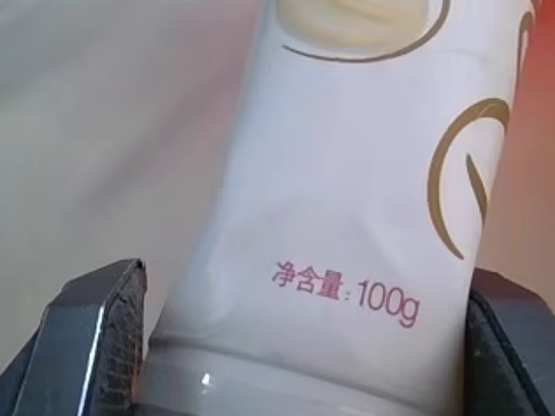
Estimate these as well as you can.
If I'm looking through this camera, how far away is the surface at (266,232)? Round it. Around 9 cm.
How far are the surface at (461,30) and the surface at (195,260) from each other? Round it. Around 5 cm.
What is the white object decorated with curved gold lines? A tube-shaped package
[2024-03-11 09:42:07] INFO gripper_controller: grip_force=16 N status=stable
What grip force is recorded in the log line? The recorded grip force is 16 N.
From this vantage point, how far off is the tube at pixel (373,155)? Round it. Around 9 cm.
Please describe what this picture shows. The picture shows a close-up of a white package with gold swirls and reddish printed text, positioned between two dark gripper fingers.
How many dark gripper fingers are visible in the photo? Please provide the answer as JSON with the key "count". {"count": 2}
